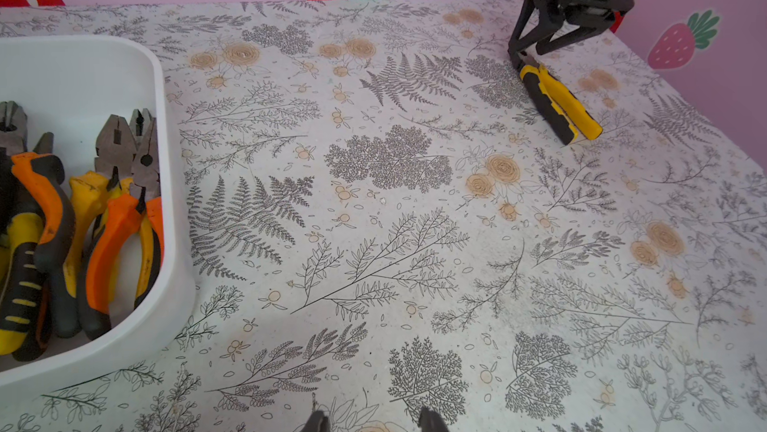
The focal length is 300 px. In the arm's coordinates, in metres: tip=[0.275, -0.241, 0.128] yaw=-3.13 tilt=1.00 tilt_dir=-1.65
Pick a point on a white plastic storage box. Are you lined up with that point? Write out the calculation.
White plastic storage box: pixel (78, 79)
Where the gripper would land if it went straight down: (358, 429)
Error right in the picture ≈ -0.241 m
Error up in the picture ≈ 0.237 m
Picture right, in the arm's axes = (cos(yaw), sin(yaw)) = (cos(-3.13), sin(-3.13)) = (-1.000, -0.012)
Picture up, in the arm's axes = (-sin(yaw), cos(yaw)) = (0.012, -1.000)
Move = error right * picture right + error up * picture up = -0.241 * (-1.000, -0.012) + 0.237 * (0.012, -1.000) = (0.244, -0.234) m
Goal = tip + move = (0.275, -0.241) + (0.244, -0.234) = (0.519, -0.475) m
Distance to move = sqrt(0.244^2 + (-0.234)^2) = 0.338 m
Lined up (within 0.02 m)? 0.338 >= 0.02, so no
